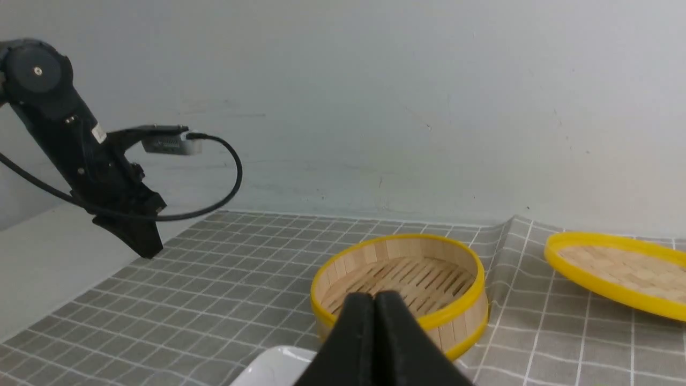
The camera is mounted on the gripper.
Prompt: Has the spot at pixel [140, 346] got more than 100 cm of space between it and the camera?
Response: no

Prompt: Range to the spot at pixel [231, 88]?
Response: 94.6 cm

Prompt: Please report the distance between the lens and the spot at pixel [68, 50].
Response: 110.3 cm

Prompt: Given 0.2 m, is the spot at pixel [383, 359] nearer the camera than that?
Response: yes

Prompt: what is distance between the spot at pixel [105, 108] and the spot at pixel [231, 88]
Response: 38.0 cm

